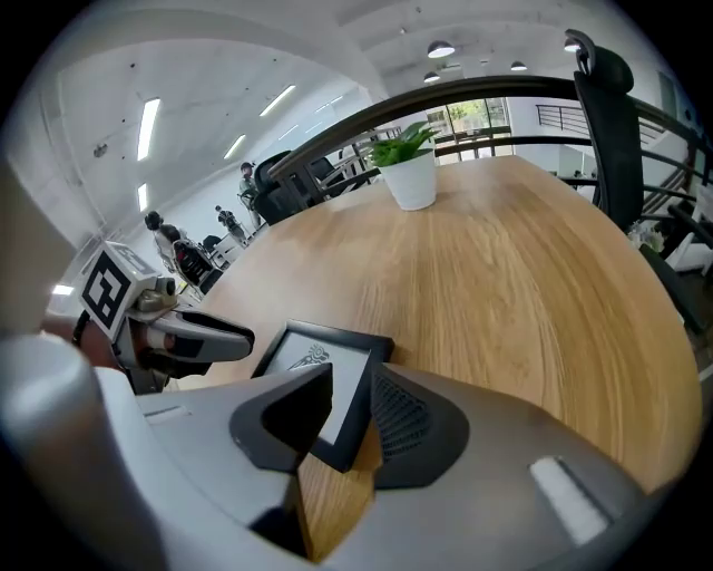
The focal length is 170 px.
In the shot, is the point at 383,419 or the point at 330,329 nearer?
the point at 383,419

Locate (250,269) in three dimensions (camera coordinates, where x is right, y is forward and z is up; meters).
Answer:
(-0.356, 0.509, 0.045)

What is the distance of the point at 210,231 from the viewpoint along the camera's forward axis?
4.346 metres

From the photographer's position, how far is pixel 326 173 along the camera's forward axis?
2218 mm

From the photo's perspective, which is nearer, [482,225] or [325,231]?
[482,225]

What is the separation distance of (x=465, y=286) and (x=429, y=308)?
1.78 inches

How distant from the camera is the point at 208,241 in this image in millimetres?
4313

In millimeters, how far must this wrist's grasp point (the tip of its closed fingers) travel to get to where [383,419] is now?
43

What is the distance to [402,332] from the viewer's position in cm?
15.6

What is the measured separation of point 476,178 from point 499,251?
26.9cm

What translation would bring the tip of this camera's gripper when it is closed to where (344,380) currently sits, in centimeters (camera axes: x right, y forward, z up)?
(-0.3, 3.0, -3.4)

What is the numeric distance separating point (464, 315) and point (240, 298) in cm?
47.1

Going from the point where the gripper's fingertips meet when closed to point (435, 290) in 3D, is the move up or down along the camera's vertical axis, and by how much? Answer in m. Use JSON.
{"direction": "up", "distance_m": 0.045}

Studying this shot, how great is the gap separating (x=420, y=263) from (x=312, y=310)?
0.527 feet

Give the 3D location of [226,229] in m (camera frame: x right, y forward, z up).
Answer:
(-4.461, 4.811, 1.844)

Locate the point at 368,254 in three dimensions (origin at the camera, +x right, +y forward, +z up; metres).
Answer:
(0.019, 0.270, 0.045)

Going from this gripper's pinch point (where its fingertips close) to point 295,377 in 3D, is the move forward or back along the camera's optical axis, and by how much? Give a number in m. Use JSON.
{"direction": "back", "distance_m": 0.031}

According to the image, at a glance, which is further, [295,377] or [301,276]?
[301,276]

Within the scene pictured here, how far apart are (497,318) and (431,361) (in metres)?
0.070

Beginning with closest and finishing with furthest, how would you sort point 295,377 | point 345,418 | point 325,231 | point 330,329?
point 295,377 < point 345,418 < point 330,329 < point 325,231

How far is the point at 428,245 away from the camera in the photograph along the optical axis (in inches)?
8.76

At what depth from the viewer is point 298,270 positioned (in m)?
0.340

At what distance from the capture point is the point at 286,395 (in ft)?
0.206

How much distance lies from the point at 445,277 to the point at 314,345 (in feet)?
0.538

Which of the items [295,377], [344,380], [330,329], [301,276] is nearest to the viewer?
[295,377]

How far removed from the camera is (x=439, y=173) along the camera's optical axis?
0.407 m

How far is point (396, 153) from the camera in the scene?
9.33 inches
